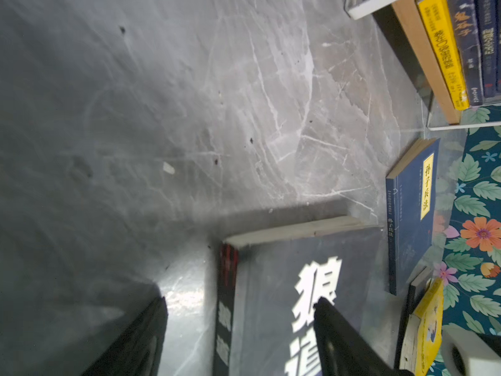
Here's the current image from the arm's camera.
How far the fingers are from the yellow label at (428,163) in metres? About 0.349 m
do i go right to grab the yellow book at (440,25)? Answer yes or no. Yes
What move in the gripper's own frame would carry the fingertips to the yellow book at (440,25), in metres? Right by 0.153 m / up by 0.121 m / forward by 0.130 m
